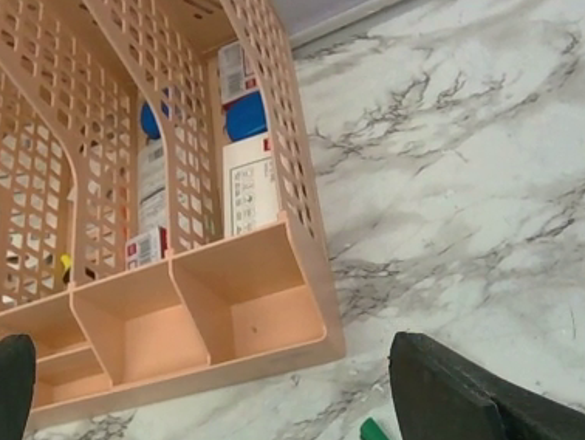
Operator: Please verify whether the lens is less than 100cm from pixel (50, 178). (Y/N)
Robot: Y
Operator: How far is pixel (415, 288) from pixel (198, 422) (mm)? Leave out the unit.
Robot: 180
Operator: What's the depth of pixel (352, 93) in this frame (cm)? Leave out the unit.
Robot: 51.6
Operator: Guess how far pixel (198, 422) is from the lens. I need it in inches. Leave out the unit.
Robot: 16.8
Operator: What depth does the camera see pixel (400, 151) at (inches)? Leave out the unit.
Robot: 18.6
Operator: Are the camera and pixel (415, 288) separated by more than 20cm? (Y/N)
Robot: Y
